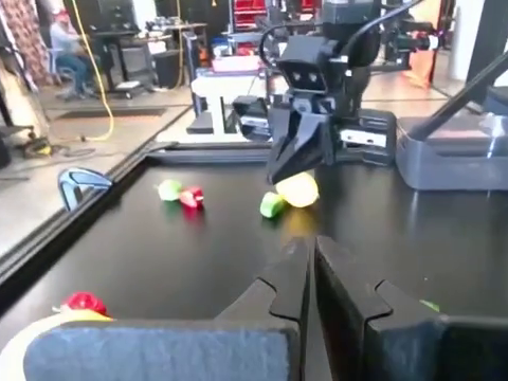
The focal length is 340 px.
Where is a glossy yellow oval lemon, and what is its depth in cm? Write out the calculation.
Position in the image: (297, 188)
Endpoints: (284, 197), (316, 184)
Apparent span = sqrt((316 - 284)**2 + (197 - 184)**2) = 35 px
Actual span ~ 5.0 cm
Depth = focal length * actual span / apparent span = 340 * 5.0 / 35 = 48.6 cm
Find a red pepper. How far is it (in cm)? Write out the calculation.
Position in the image: (82, 301)
Endpoints: (68, 298), (105, 305)
Apparent span = sqrt((105 - 68)**2 + (305 - 298)**2) = 38 px
Actual span ~ 3.4 cm
Depth = focal length * actual span / apparent span = 340 * 3.4 / 38 = 30.4 cm
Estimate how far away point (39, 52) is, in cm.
407.2
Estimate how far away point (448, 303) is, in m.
0.327
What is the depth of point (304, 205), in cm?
49.4
